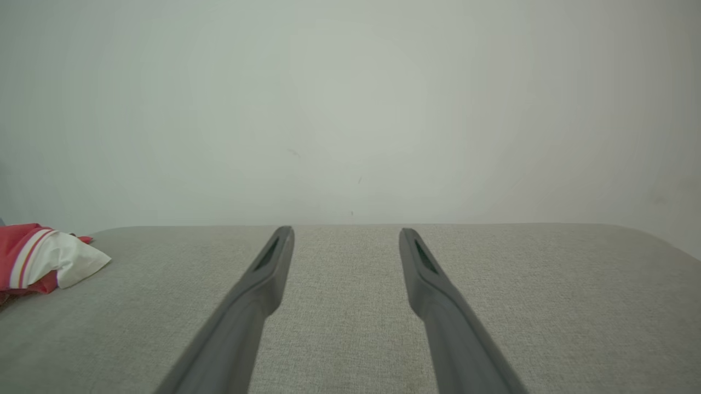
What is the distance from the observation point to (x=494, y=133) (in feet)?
1.92

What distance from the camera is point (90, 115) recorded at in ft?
2.33

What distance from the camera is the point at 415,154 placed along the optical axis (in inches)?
24.79

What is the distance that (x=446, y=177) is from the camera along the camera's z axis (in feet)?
2.11

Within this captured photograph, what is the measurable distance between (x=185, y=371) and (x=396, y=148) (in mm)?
609

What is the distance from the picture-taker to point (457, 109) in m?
0.57

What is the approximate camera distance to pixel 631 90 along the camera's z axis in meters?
0.51

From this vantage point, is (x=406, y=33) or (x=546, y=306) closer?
(x=546, y=306)

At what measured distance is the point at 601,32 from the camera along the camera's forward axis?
48.0 centimetres

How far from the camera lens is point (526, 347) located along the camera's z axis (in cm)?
20.7

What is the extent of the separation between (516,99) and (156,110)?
2.762 ft

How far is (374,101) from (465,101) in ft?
0.63

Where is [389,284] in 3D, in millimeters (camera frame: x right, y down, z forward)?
(44, 94, 286)

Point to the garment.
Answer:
(38,262)

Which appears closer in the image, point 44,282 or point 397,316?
point 397,316

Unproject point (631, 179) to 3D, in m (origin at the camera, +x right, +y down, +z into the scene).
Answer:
(0.634, -0.036, 0.580)

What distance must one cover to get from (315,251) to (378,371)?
180 millimetres

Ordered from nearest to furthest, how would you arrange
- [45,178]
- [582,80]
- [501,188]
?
[582,80] < [501,188] < [45,178]
